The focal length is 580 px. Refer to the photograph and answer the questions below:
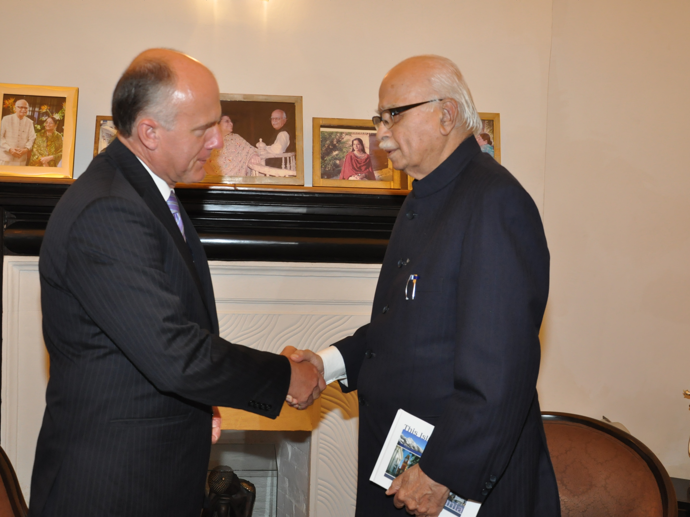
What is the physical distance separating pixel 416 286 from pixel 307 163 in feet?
4.88

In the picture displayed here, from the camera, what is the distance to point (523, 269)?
52.8 inches

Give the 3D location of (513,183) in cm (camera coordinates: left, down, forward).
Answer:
(-42, -19, 144)

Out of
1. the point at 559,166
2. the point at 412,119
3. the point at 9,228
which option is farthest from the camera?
the point at 559,166

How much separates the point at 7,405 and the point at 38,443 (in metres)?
1.43

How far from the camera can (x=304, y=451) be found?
3050 mm

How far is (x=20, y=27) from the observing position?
2.69 m

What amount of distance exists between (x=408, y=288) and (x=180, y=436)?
28.3 inches

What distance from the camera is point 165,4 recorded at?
2.77 m

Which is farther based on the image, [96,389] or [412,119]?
[412,119]

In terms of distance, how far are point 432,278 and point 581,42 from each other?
2.24 m

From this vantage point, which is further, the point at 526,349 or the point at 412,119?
the point at 412,119

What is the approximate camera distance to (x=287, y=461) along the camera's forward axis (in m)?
3.17

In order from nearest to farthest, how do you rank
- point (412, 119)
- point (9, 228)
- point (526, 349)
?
point (526, 349)
point (412, 119)
point (9, 228)

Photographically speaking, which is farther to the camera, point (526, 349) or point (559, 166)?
point (559, 166)

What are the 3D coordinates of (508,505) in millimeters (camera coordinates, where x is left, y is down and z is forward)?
(-410, 619, 1445)

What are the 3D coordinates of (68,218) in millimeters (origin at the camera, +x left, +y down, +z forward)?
(670, -97, 1404)

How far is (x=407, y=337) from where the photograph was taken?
1535mm

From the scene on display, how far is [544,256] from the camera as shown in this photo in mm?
1411

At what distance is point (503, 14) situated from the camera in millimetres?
3004

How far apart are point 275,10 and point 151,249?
185 cm

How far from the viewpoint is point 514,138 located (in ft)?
9.93

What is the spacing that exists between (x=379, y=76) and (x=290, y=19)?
515mm
